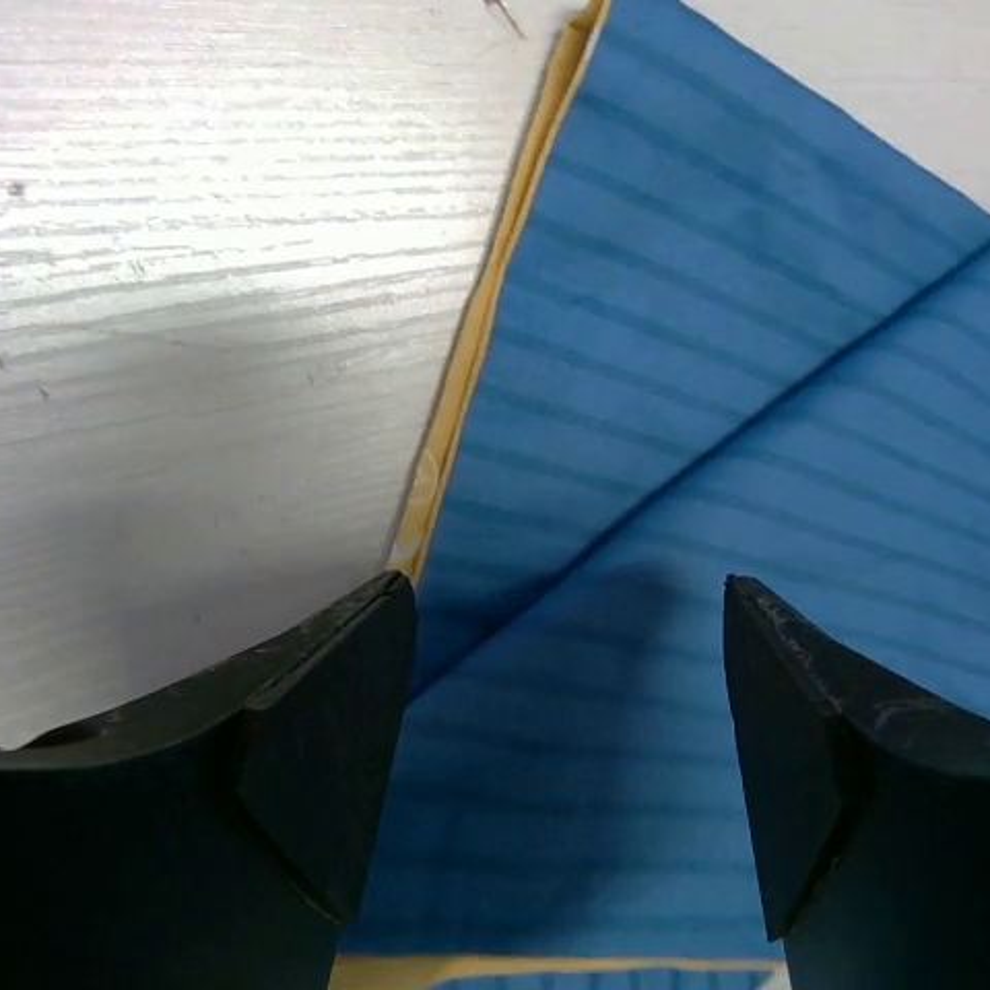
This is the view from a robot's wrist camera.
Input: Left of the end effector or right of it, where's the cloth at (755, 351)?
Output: right
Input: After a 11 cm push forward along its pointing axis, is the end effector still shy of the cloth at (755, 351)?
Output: No
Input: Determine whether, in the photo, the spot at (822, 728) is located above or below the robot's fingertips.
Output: Below
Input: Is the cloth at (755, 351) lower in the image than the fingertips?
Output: No
